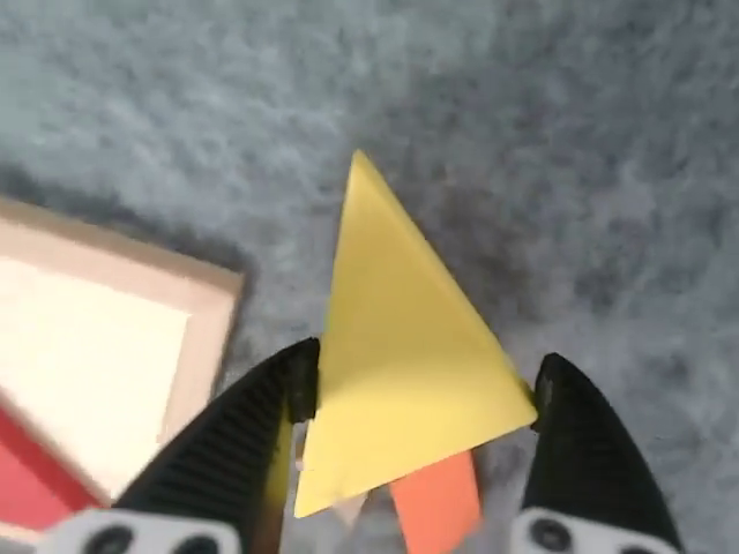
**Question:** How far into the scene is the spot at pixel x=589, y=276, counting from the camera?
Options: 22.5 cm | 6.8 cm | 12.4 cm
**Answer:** 12.4 cm

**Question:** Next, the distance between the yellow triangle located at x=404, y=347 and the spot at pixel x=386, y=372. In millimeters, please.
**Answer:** 7 mm

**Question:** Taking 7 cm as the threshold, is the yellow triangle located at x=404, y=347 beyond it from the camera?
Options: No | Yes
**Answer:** Yes

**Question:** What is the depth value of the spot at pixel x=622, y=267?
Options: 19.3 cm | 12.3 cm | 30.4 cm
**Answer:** 12.3 cm

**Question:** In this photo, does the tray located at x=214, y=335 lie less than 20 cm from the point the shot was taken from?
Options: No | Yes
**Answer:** Yes

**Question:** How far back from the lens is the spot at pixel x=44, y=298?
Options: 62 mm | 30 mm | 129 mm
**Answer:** 129 mm

